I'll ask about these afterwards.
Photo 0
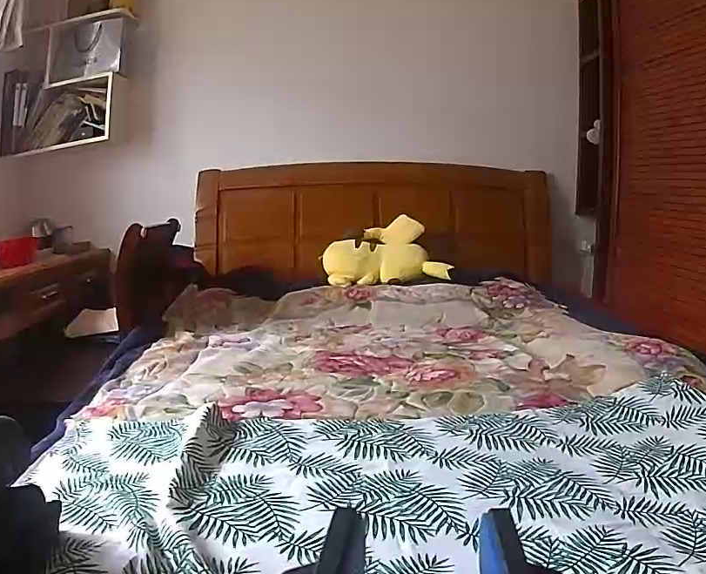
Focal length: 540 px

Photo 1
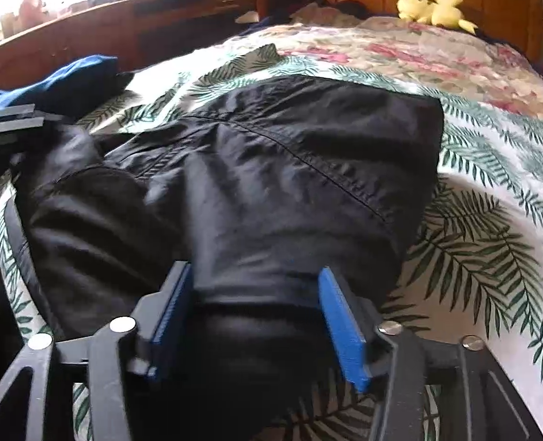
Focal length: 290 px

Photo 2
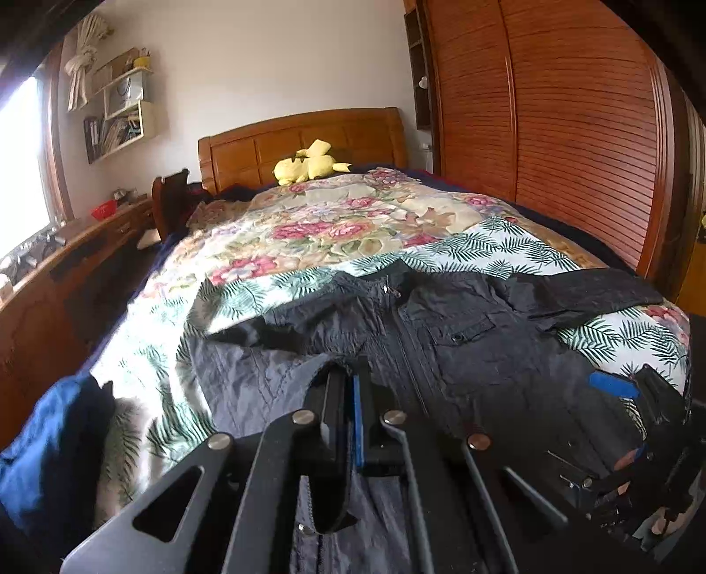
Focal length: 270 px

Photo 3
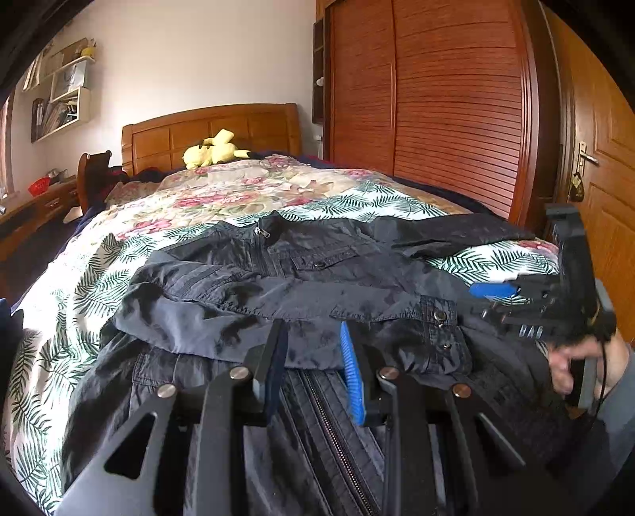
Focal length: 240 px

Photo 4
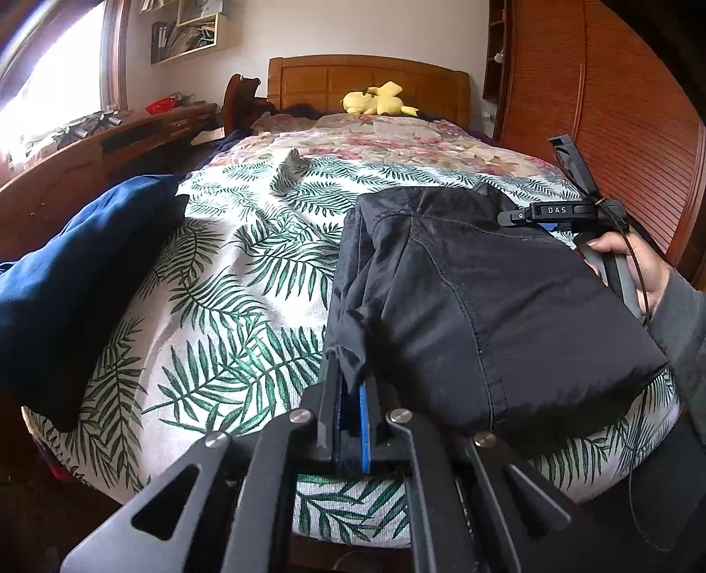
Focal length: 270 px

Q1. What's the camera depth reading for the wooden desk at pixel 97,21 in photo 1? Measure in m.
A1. About 0.83 metres.

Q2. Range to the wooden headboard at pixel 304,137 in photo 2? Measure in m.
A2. About 1.59 metres.

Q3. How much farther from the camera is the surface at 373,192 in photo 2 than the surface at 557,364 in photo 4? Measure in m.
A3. 1.23 metres.

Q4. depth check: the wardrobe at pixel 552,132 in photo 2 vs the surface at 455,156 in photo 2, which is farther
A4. The surface at 455,156 in photo 2.

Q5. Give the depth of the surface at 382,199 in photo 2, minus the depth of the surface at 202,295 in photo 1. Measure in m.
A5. 1.09 metres.

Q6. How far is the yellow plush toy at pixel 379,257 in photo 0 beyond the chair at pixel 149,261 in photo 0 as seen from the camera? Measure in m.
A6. About 0.40 metres.

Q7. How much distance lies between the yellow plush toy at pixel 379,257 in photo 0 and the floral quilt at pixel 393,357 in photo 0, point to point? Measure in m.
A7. About 0.73 metres.

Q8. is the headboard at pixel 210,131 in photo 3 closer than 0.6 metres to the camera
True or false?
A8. False.

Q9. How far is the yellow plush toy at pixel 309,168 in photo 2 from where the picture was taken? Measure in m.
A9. About 1.52 metres.

